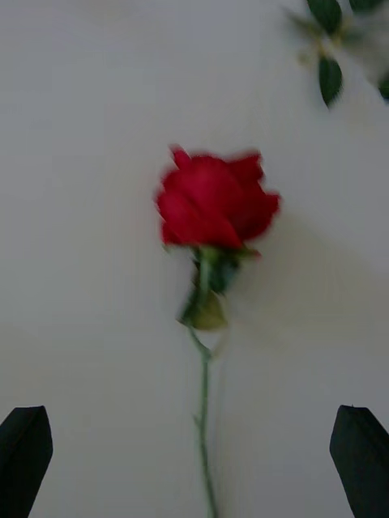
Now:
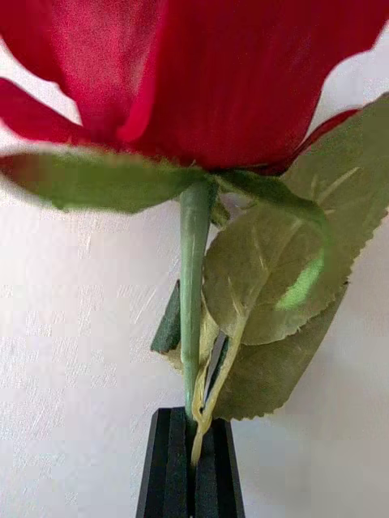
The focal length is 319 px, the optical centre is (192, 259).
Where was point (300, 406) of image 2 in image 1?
[228, 302]
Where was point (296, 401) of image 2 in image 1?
[227, 299]
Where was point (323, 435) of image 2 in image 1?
[239, 315]
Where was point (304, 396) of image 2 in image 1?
[230, 297]
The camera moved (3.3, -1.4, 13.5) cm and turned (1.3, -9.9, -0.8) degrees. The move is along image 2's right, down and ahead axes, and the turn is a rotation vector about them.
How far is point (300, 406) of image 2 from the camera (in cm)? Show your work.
In image 1: (228, 302)
Lens distortion: small
Corrected for the turn = (228, 302) rotated by (-1.3, 9.9, 0.8) degrees = (285, 312)
Shift in y = 312 - 406 = -94 px
Pixels from centre = 312 - 259 = 53 px
Depth = (focal length * move down - pixels from centre * move ahead) / shift = (319 * (-1.4) - 53 * 13.5) / (-94) = (-446.6 - 715.5) / (-94) = -1162.1 / (-94) = 12.4 cm
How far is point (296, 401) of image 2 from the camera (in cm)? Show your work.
In image 1: (227, 299)
Lens distortion: small
Corrected for the turn = (227, 299) rotated by (-1.3, 9.9, 0.8) degrees = (284, 309)
Shift in y = 309 - 401 = -92 px
Pixels from centre = 309 - 259 = 50 px
Depth = (focal length * move down - pixels from centre * move ahead) / shift = (319 * (-1.4) - 50 * 13.5) / (-92) = (-446.6 - 675) / (-92) = -1121.6 / (-92) = 12.2 cm
